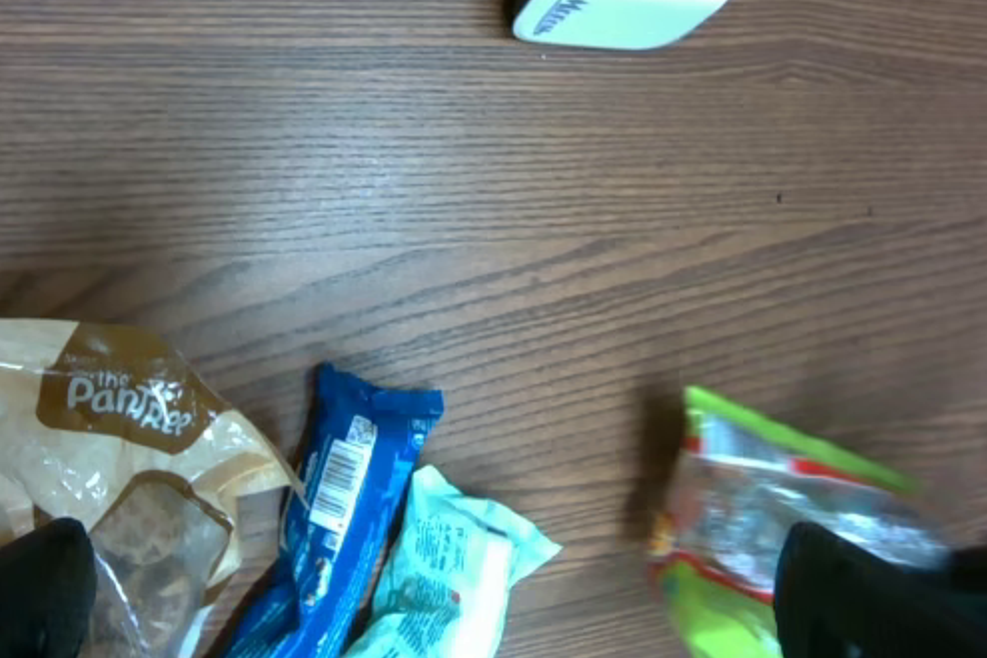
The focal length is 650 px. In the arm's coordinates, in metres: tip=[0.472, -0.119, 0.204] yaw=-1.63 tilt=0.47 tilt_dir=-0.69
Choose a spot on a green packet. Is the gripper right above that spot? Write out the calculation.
Green packet: pixel (764, 477)
Going straight down, the gripper lands at: (291, 364)
Gap right in the picture ≈ 0.222 m
Gap up in the picture ≈ -0.054 m
Picture right, in the arm's axes = (cos(yaw), sin(yaw)) = (cos(-1.63), sin(-1.63)) = (-0.059, -0.998)
Picture up, in the arm's axes = (-sin(yaw), cos(yaw)) = (0.998, -0.059)
Move = gap right × picture right + gap up × picture up = 0.222 × (-0.059, -0.998) + (-0.054) × (0.998, -0.059) = (-0.067, -0.218) m
Goal = tip + move = (0.472, -0.119) + (-0.067, -0.218) = (0.405, -0.337) m
Length of the move = √((-0.067)² + (-0.218)²) = 0.228 m
Lined up (within 0.02 m)? 0.228 ≥ 0.02, so no
